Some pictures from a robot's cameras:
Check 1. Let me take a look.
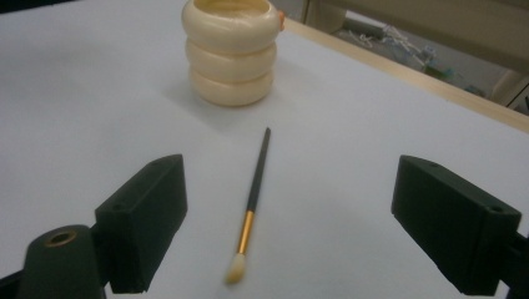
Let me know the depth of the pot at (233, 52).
26.8 cm.
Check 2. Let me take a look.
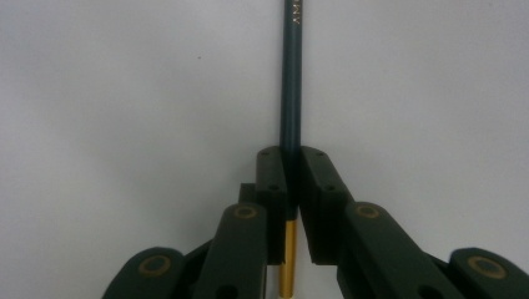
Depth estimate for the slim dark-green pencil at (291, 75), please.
9.7 cm.
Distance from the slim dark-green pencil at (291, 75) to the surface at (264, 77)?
1.1 cm.
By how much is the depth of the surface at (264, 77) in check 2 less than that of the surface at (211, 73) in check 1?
18.5 cm.
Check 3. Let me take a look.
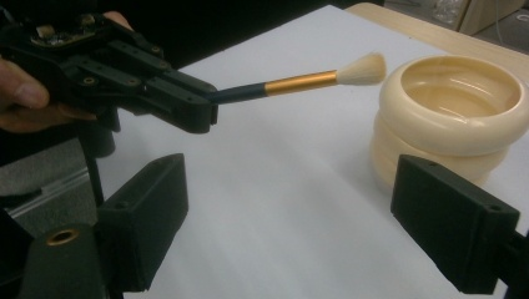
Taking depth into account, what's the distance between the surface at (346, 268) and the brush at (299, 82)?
17.0 cm.
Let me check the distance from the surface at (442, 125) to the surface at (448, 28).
206.1 cm.
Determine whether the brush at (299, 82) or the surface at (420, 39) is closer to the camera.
The brush at (299, 82).
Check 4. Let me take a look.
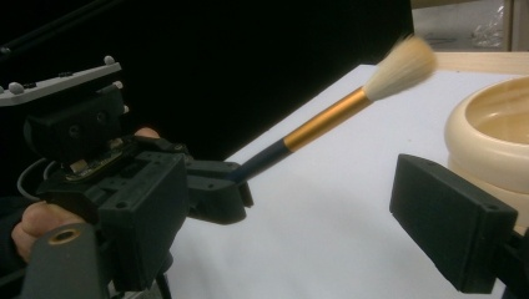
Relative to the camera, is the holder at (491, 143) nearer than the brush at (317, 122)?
No.
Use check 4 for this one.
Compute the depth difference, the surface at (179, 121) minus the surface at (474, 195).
100.8 cm.
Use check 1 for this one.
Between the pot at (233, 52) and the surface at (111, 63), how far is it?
19.6 cm.
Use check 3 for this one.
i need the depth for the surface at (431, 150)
20.1 cm.
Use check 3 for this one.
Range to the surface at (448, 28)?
175.8 cm.
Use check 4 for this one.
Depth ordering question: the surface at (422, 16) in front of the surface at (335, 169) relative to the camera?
No.
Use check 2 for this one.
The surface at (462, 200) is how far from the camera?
11.3 cm.
